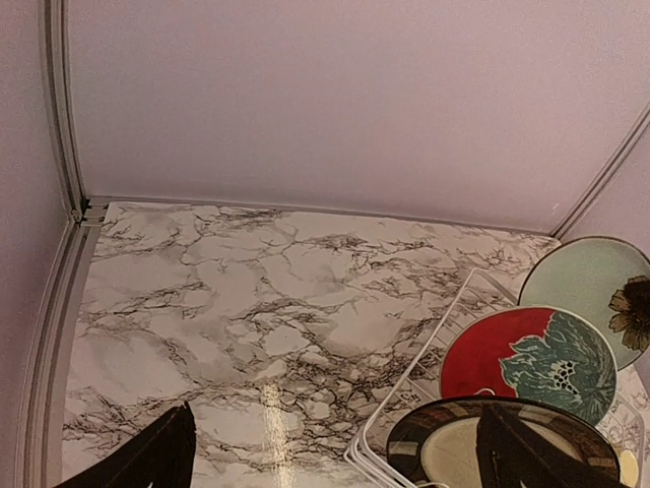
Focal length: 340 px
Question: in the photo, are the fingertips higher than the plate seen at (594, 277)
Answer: No.

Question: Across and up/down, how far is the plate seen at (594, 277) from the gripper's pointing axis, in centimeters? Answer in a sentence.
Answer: In the end effector's frame, pointing the fingers straight at the plate seen at (594, 277) calls for a shift of 31.4 cm to the right and 7.8 cm down.

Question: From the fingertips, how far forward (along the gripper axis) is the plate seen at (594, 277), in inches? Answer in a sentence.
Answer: Ignoring sideways offset, the plate seen at (594, 277) is ahead of the fingertips along the gripper's axis by 8.8 in.

